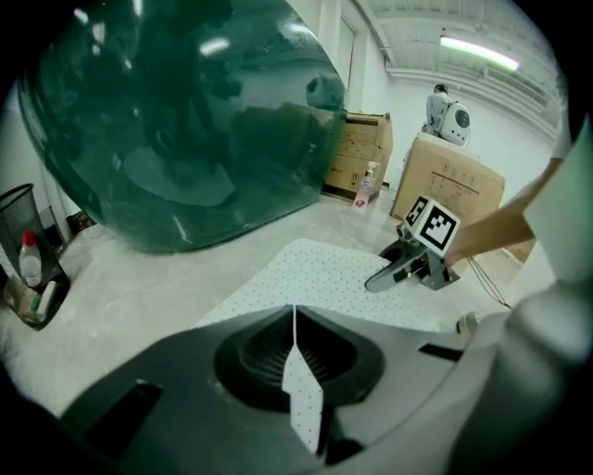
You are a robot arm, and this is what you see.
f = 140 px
Estimate the camera's range to the surface at (253, 270). A rough figure will do. -> Around 275 mm
Between the surface at (399, 302) and the surface at (253, 164), which is at greater depth? -> The surface at (253, 164)
How far away from the viewer does the surface at (311, 203) sit? A rough figure will do. -> Around 698 mm
